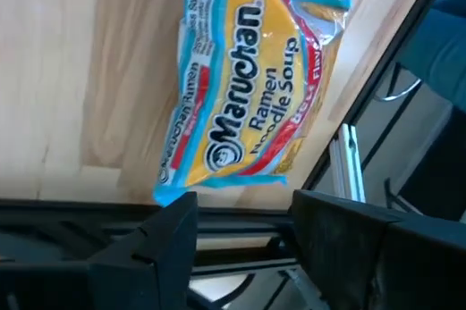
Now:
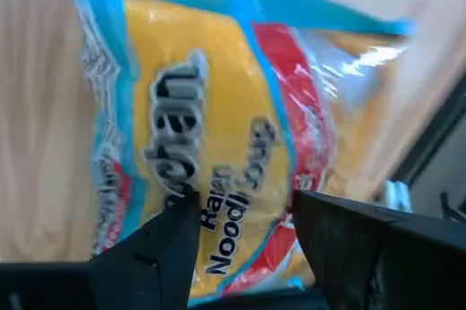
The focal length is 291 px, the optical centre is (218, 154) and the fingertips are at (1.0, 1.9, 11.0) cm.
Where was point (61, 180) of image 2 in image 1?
[132, 98]
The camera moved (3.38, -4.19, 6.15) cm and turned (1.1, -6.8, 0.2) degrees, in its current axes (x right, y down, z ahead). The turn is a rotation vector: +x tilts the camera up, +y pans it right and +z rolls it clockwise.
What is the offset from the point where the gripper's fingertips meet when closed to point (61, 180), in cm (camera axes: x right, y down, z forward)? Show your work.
Same point in image 1: (132, 98)
Lens distortion: small
With the camera's turn undone = (132, 98) rotated by (-1.1, 6.8, -0.2) degrees = (168, 105)
Disparity in x = 168 - 61 = 107 px
Pixels from centre = 168 - 218 = -50 px
Depth = (focal length * move right - pixels from centre * move ahead) / disparity = (291 * 3.38 - (-50) * 6.15) / 107 = (983.58 - (-307.5)) / 107 = 1291.08 / 107 = 12.1 cm
Right of the camera = (x - centre x) * depth / focal length = (61 - 218) * 12.1 / 291 = -6.5 cm
Down from the camera = (y - centre y) * depth / focal length = (180 - 154) * 12.1 / 291 = 1.1 cm
From the fingertips = (right, down, depth) - fingertips = (-6.5, 1.1, 12.1) - (1.0, 1.9, 11.0) = (-7.5, -0.8, 1.1) cm
Between the fingers? no
